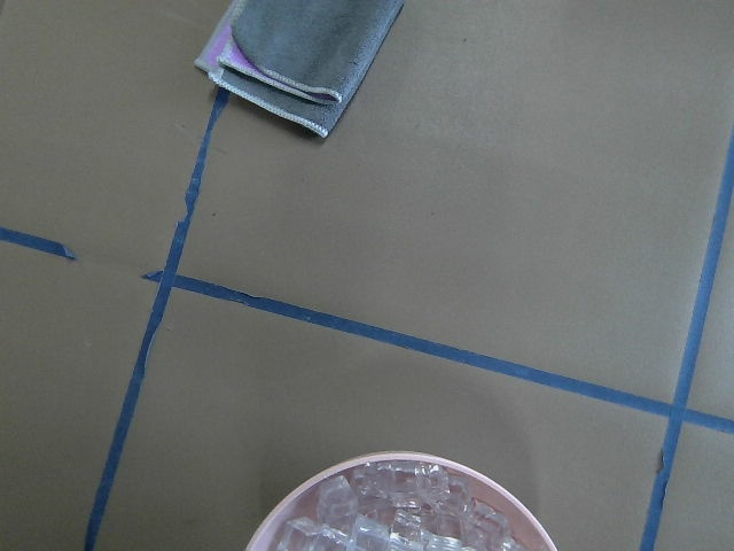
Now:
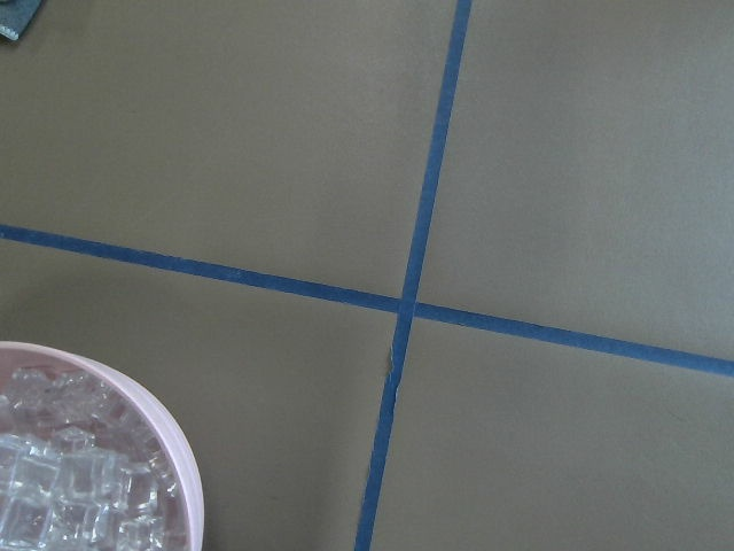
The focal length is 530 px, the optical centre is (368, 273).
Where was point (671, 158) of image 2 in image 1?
out of view
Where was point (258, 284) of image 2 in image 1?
[544, 381]
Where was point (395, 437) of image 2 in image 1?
[662, 528]
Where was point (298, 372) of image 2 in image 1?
[579, 464]
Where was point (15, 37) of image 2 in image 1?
[325, 134]
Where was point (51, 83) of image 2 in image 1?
[355, 180]
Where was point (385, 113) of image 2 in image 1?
[664, 233]
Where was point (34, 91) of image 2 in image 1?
[340, 186]
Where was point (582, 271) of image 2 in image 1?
out of view
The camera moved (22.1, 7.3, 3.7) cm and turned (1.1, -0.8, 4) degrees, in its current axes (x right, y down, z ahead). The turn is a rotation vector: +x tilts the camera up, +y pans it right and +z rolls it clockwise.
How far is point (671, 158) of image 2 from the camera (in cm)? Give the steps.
In image 1: out of view, so can't triangulate
Depth by eye ~ 36.3 cm
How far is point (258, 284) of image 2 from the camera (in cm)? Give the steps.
In image 1: (544, 381)
Lens distortion: small
With the camera's turn undone = (544, 381) rotated by (-1.1, 0.8, -4) degrees = (560, 379)
Shift in x = 560 - 258 = 302 px
Pixels from centre = 560 - 368 = 192 px
Depth = (focal length * move right - pixels from centre * move ahead) / shift = (530 * 22.1 - 192 * 3.7) / 302 = (11713 - 710.4) / 302 = 11002.6 / 302 = 36.4 cm
